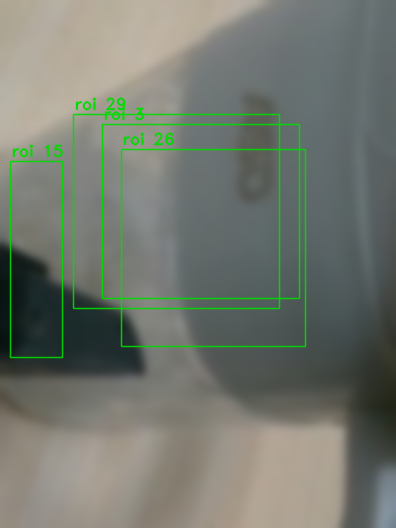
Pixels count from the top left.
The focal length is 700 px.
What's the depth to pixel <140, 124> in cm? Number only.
13.9
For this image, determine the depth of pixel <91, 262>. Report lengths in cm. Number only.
14.0
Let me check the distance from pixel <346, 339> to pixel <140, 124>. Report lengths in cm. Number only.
5.9
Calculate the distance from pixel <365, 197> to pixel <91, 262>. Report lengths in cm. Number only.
5.9
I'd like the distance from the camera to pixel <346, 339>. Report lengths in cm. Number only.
10.7
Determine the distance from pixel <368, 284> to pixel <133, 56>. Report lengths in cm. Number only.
15.0
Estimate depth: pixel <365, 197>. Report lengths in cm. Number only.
10.1
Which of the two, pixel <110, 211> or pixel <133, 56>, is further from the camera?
pixel <133, 56>
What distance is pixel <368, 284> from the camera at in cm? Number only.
10.1
